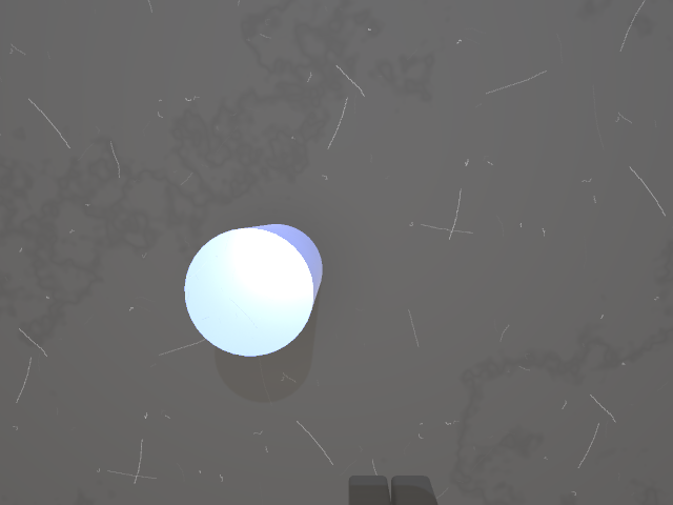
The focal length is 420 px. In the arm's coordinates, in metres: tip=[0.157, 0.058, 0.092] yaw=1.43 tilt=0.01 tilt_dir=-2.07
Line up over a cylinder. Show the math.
Cylinder: at (253, 287)
Spot straight below the gripper: (358, 309)
Offset right in the image ≈ -0.046 m
Offset up in the image ≈ 0.026 m
Image right, in the arm's axes = (cos(yaw), sin(yaw)) = (cos(1.43), sin(1.43)) = (0.140, 0.990)
Image up, in the arm's axes = (-sin(yaw), cos(yaw)) = (-0.990, 0.140)
Move = offset right × image right + offset up × image up = -0.046 × (0.140, 0.990) + 0.026 × (-0.990, 0.140) = (-0.032, -0.042) m
Goal = tip + move = (0.157, 0.058) + (-0.032, -0.042) = (0.125, 0.016) m
Distance to move = √((-0.032)² + (-0.042)²) = 0.053 m
Already lined up (within 0.02 m)? 0.053 ≥ 0.02, so no
